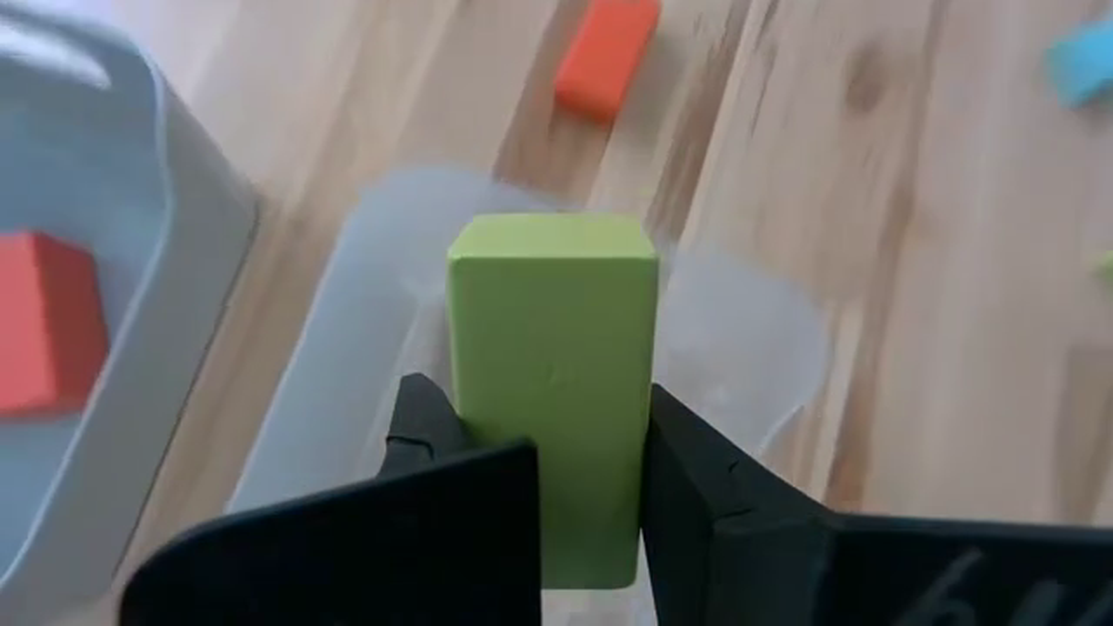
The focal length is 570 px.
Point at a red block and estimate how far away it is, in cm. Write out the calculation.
Pixel: (53, 322)
Opposite edges: (53, 239), (53, 412)
Size in the image = 412 - 239 = 173 px
True size ~ 6.4 cm
Distance = focal length * true size / size in the image = 570 * 6.4 / 173 = 21.1 cm
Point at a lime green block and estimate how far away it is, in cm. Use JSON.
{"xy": [550, 272], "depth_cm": 7.6}
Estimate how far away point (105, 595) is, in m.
0.204
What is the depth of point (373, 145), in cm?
24.5
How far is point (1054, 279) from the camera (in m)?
0.243
